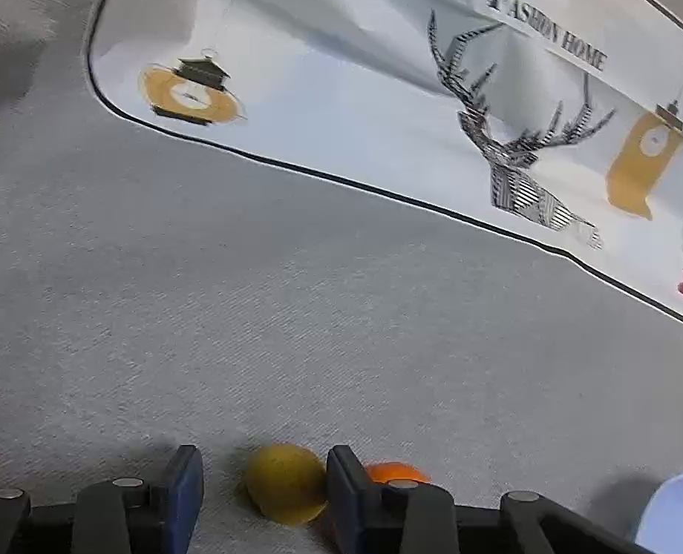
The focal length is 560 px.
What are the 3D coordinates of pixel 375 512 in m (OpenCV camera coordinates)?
(0.007, 0.044, 0.097)

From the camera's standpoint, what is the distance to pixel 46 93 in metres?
0.204

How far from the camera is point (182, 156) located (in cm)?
25.5

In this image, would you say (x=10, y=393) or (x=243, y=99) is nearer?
(x=10, y=393)

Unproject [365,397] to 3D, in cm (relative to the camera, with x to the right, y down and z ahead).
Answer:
(1.0, 4.7, 21.5)

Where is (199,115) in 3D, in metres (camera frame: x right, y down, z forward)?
(-0.077, -0.091, 0.290)

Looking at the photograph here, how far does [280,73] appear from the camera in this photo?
1.156 ft

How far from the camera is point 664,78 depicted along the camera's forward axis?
1.339 ft

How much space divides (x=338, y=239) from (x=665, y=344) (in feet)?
0.896

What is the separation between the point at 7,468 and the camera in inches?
5.06

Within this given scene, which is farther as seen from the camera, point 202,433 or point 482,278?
point 482,278

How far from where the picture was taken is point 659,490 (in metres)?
0.226

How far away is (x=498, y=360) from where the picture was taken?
265 millimetres

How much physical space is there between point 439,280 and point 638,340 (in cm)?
17.6

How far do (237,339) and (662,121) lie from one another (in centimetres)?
44.2

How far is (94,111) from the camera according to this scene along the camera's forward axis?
0.239 m

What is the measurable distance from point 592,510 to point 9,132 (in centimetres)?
31.1

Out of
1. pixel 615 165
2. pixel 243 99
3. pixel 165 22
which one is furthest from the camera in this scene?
pixel 615 165

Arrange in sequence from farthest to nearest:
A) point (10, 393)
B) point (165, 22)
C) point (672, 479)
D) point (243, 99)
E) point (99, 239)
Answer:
point (243, 99) > point (165, 22) > point (672, 479) > point (99, 239) > point (10, 393)

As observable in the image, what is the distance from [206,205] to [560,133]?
326 mm

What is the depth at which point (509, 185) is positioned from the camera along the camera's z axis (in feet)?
1.276

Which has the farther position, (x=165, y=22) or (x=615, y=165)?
(x=615, y=165)

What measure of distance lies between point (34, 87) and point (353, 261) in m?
0.164
